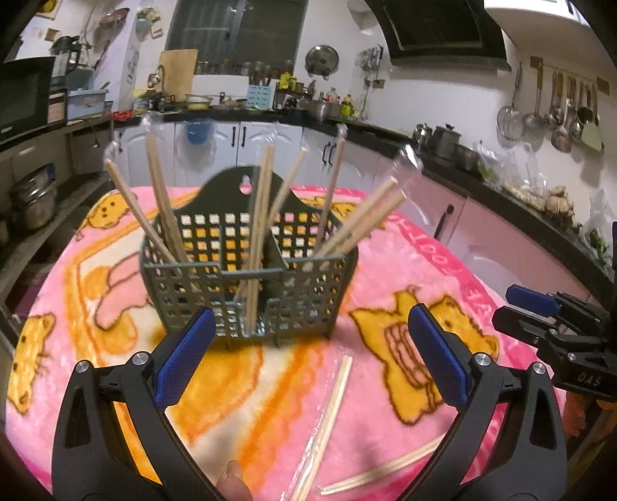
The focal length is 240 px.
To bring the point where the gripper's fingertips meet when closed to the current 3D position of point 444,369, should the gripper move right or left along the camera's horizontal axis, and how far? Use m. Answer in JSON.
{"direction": "right", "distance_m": 0.051}

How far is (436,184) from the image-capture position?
0.568m

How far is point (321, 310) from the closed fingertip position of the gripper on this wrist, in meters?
0.102

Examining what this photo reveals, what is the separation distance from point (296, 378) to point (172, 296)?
0.447ft

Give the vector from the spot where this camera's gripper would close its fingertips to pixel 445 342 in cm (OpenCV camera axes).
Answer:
(5.3, 0.3, -5.6)

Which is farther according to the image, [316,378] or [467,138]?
[467,138]

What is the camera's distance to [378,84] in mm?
1470

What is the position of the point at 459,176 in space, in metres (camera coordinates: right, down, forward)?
(0.368, -0.168, 0.475)

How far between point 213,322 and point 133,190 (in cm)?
58.0

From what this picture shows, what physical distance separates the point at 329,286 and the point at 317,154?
118.8 centimetres

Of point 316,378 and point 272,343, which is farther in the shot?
point 272,343

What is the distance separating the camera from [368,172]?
2.840 feet

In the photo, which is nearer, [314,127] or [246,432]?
[246,432]

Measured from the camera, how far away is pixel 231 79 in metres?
1.506

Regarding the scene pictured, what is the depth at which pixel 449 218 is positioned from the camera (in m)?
0.538

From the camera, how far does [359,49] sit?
156.9 cm

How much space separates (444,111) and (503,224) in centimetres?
98.3

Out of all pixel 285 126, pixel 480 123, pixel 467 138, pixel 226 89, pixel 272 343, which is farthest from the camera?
pixel 226 89

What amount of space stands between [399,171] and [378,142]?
27.36 inches

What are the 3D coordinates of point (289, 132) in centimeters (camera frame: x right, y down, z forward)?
(-12.4, -73.0, 141.0)

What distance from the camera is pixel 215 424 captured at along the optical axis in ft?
0.480

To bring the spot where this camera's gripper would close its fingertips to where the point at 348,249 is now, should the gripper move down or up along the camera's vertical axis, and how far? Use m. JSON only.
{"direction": "up", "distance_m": 0.031}

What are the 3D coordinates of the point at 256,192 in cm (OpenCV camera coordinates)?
(-4.8, -4.9, 21.2)

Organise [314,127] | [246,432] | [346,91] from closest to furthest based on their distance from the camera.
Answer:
1. [246,432]
2. [314,127]
3. [346,91]

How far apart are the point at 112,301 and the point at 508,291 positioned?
43.9cm

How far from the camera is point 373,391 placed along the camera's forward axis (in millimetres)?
198

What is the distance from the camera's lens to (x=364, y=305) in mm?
300
